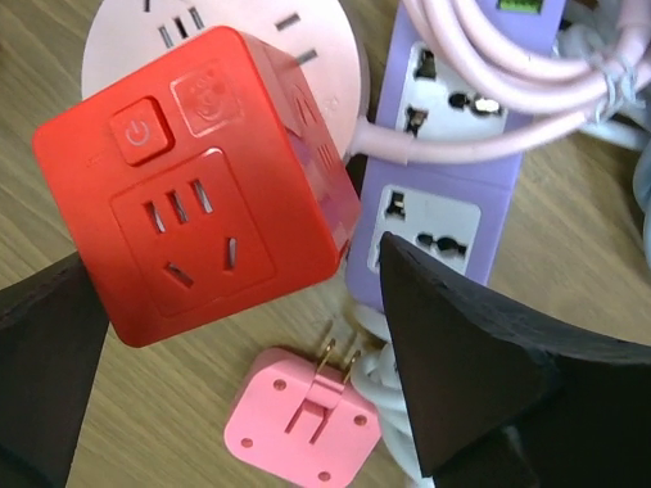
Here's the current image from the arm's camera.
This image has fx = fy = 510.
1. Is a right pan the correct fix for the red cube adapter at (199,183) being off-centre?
No.
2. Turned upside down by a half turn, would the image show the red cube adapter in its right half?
Yes.
